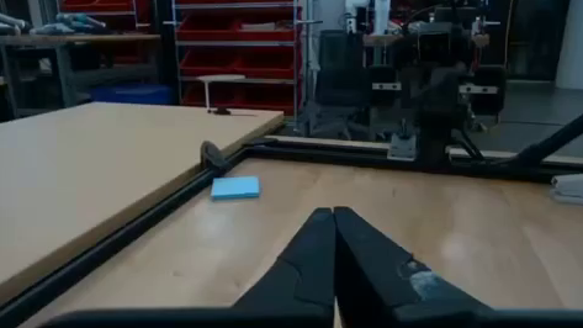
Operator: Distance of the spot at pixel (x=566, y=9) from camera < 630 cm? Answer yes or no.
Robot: yes
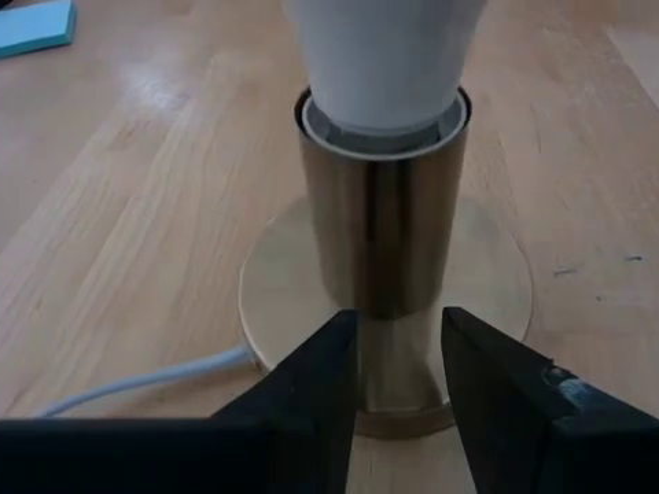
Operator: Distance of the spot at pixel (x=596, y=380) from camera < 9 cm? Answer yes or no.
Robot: no
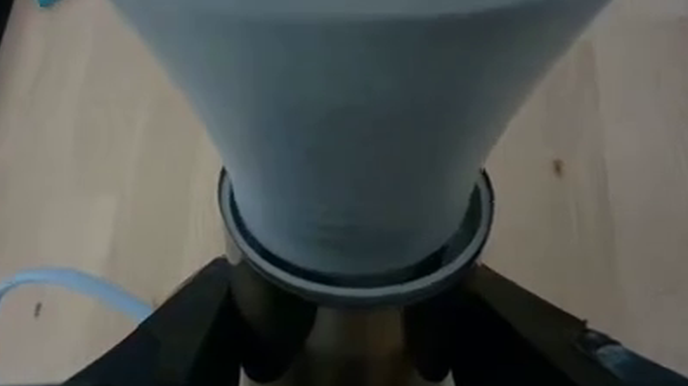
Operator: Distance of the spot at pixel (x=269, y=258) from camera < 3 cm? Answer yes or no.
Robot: no
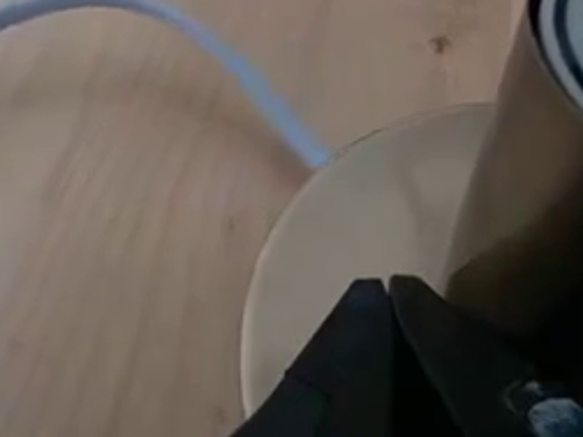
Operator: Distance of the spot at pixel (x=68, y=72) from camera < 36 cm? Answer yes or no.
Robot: yes
